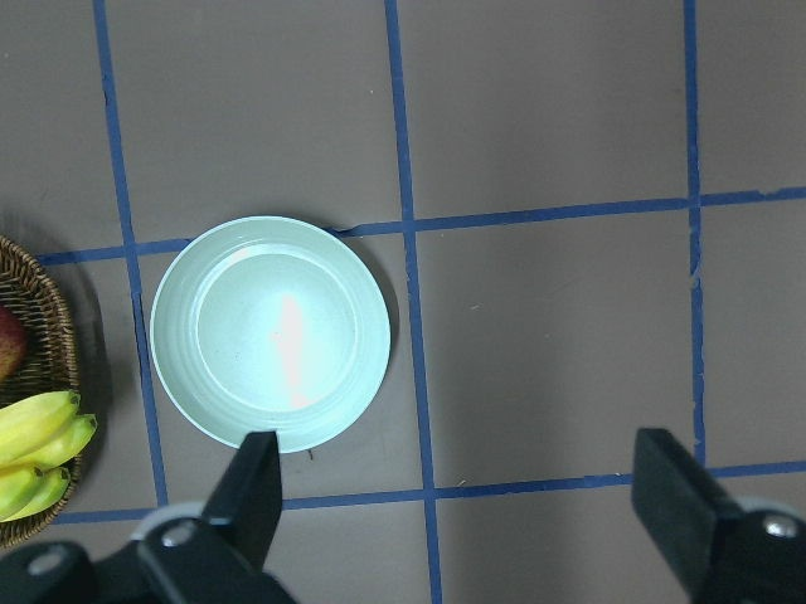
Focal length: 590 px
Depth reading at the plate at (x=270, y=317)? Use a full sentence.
The plate at (x=270, y=317) appears at a camera distance of 50.0 cm.
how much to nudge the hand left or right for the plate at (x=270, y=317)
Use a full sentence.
The horizontal offset in the image from the tool tip to the plate at (x=270, y=317) is 14.1 cm left.
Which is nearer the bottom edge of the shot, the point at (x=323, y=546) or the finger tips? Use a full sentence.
The point at (x=323, y=546) is nearer the bottom of the shot than the finger tips.
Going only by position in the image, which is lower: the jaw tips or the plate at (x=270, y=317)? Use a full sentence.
The jaw tips are lower in the image.
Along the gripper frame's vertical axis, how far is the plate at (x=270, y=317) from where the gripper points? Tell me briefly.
It's 4.7 cm down.
